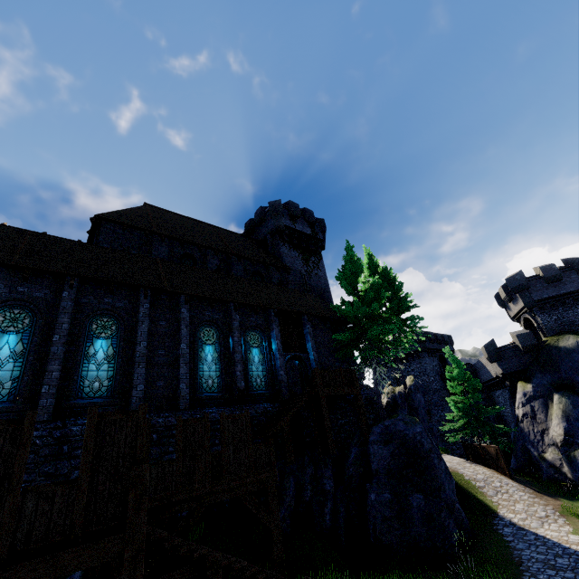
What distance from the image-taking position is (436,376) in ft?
142

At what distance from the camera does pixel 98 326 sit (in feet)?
42.6

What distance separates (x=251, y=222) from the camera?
107 feet

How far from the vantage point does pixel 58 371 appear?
1104 cm

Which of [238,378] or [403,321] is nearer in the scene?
[238,378]

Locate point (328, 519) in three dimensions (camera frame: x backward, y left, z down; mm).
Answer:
(-13758, -1870, 10942)

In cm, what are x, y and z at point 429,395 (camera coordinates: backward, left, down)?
(-4284, -2069, 1573)

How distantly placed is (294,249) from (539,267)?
2493cm

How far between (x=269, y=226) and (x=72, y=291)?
66.6 ft

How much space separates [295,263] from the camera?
28797mm

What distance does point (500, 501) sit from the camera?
18.1 meters

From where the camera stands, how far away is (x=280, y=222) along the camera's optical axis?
29359 mm

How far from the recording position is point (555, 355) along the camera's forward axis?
25.7m

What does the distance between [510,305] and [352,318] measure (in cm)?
2419

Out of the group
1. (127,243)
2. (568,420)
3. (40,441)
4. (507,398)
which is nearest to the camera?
(40,441)

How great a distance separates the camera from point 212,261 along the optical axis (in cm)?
2216

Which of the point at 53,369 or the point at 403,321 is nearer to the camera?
the point at 53,369

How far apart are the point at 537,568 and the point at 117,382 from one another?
18771 millimetres

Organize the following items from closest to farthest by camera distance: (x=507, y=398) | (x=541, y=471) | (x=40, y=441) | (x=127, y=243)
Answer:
(x=40, y=441), (x=127, y=243), (x=541, y=471), (x=507, y=398)

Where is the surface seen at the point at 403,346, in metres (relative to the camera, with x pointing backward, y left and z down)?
(-20.83, -8.17, 4.07)

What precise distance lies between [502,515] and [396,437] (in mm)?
8713

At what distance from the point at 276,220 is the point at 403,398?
19746 millimetres

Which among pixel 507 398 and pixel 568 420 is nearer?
pixel 568 420
